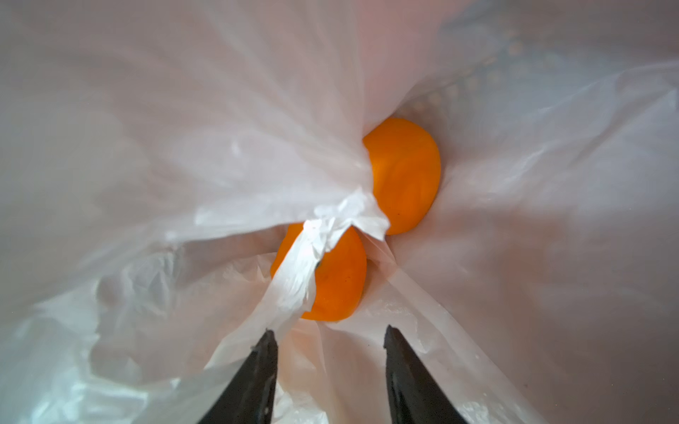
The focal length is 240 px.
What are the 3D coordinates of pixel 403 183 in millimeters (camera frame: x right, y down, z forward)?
(49, -14, 163)

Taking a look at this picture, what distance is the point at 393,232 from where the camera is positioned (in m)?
0.174

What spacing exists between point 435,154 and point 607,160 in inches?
3.26

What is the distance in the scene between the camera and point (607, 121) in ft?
0.404

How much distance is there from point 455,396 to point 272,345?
10.9 centimetres

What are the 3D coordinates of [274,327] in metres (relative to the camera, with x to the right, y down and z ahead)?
(-0.032, 0.063, 0.130)

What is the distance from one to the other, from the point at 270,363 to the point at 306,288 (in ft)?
0.157

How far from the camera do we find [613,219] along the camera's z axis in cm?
11.2

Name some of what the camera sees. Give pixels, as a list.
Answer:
- knot [349, 216]

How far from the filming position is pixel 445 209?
0.169 m

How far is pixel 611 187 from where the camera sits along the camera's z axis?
0.116 meters

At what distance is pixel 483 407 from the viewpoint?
0.389 ft

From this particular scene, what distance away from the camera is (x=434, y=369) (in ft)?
0.445

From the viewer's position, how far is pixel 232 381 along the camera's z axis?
0.220 ft
